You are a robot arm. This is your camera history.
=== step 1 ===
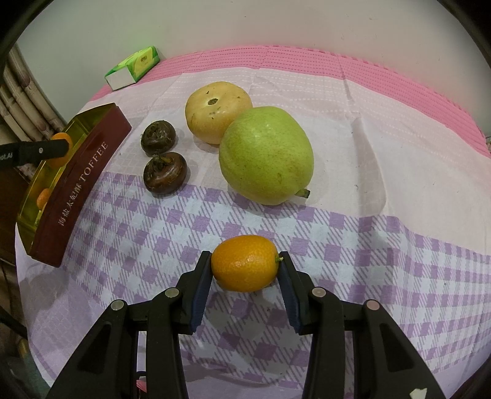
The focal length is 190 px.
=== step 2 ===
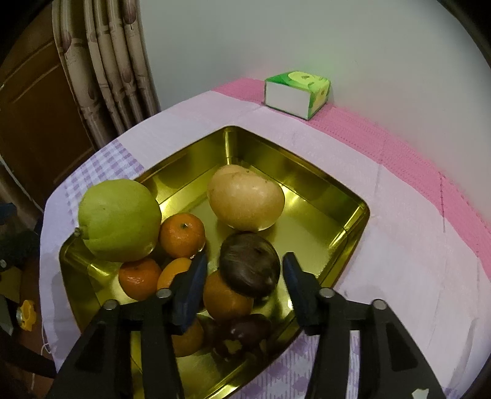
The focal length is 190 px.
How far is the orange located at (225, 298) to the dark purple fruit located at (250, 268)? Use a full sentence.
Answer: The distance from the orange located at (225, 298) to the dark purple fruit located at (250, 268) is 3 centimeters.
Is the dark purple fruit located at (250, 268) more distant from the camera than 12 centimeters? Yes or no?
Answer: no
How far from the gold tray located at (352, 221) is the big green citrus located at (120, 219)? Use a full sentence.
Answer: The straight-line distance between the big green citrus located at (120, 219) and the gold tray located at (352, 221) is 19 centimeters.
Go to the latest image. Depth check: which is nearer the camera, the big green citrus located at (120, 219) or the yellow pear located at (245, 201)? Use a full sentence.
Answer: Weighing the big green citrus located at (120, 219) against the yellow pear located at (245, 201) for camera distance, the nearer is the big green citrus.
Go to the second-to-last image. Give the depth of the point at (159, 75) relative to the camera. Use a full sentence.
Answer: The range from the camera to the point at (159, 75) is 32 centimeters.
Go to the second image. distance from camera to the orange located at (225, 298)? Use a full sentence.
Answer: The range from the camera to the orange located at (225, 298) is 11 centimeters.
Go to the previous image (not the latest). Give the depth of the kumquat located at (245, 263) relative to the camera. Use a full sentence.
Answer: From the lens, the kumquat located at (245, 263) is about 10 centimeters away.
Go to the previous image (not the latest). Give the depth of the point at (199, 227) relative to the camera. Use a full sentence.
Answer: The photo places the point at (199, 227) at a depth of 14 centimeters.
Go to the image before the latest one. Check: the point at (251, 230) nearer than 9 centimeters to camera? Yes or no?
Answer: no
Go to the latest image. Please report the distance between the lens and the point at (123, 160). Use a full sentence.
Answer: The point at (123, 160) lies at roughly 25 centimeters from the camera.
